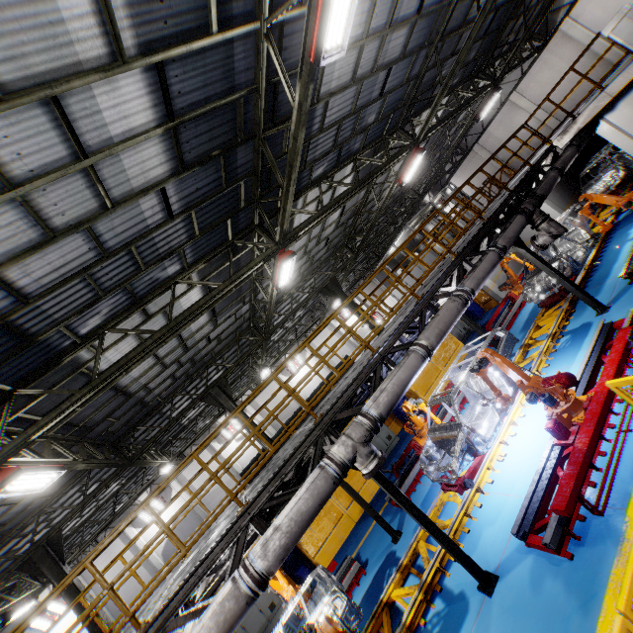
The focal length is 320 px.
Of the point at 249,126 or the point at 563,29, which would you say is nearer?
the point at 249,126

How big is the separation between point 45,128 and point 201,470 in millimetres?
8392

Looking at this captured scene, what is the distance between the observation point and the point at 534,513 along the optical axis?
5.71m

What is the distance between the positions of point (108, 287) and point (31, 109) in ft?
11.7

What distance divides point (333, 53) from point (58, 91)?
3544 millimetres

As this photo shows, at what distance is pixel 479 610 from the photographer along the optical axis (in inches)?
217

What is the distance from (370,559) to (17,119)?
12.4 m

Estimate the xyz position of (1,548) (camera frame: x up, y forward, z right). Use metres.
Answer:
(-8.46, 11.55, -11.49)

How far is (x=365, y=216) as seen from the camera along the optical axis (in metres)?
18.8

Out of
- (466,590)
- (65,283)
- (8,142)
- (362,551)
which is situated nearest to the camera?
(8,142)

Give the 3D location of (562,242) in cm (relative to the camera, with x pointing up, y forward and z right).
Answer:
(313, 1346, 1045)

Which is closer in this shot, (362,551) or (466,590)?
(466,590)

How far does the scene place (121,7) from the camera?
3609 mm

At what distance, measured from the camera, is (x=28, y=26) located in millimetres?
3160

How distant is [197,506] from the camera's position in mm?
24781

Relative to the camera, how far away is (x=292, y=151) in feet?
20.7

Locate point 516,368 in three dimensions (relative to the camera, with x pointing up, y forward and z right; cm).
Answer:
(-117, 714, 452)

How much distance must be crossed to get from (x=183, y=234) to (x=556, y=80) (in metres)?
25.3

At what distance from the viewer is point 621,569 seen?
429 cm

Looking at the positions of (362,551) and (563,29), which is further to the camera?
(563,29)

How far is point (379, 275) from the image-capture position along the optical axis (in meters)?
37.8

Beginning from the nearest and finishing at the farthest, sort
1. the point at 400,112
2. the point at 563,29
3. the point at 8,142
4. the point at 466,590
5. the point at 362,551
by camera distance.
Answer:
the point at 8,142, the point at 466,590, the point at 362,551, the point at 400,112, the point at 563,29

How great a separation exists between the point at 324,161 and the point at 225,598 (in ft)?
34.8
